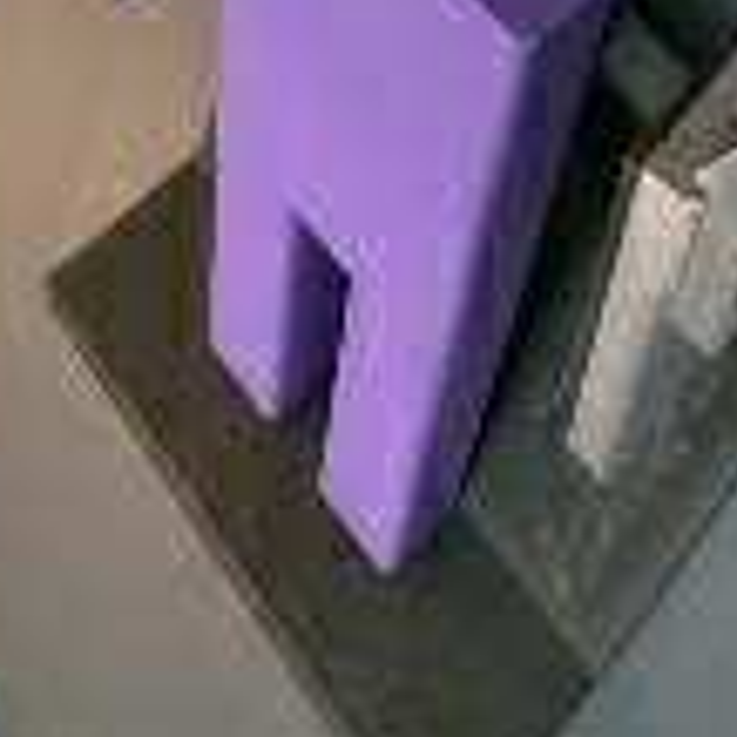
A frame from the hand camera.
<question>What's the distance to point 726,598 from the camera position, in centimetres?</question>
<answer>about 19.1 cm</answer>
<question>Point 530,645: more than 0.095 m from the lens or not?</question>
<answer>yep</answer>
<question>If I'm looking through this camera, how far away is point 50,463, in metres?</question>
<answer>about 0.273 m</answer>
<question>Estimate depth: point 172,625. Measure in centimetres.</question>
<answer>about 25.6 cm</answer>
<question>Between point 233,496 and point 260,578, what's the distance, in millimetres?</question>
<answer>about 14 mm</answer>
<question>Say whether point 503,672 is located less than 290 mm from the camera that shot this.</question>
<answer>yep</answer>
